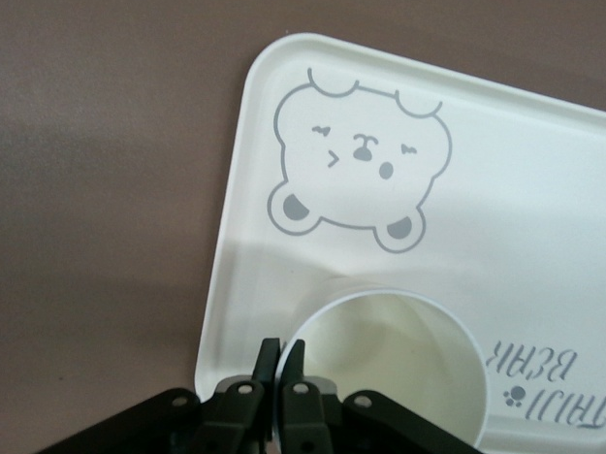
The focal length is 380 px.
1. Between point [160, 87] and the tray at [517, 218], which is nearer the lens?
point [160, 87]
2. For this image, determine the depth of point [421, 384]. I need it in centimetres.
about 17.2 centimetres
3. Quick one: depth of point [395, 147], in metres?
about 0.213 metres
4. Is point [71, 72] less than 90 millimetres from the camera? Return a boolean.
false
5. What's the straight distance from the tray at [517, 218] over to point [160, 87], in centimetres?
about 22.0 centimetres
